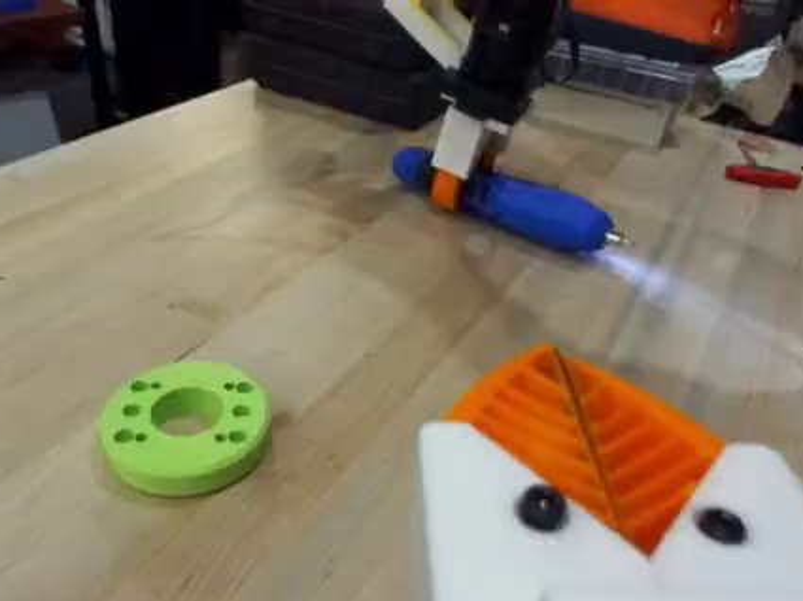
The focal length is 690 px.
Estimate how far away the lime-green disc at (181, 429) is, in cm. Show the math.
Actual size ≈ 8.7 cm
Edge pixels: (99, 429), (269, 429)
Apparent size = 269 - 99 = 170 px
Distance = focal length × actual size / apparent size = 690 × 8.7 / 170 = 35.3 cm
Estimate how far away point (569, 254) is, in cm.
58.5
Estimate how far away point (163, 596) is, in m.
0.308
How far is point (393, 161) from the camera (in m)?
0.644
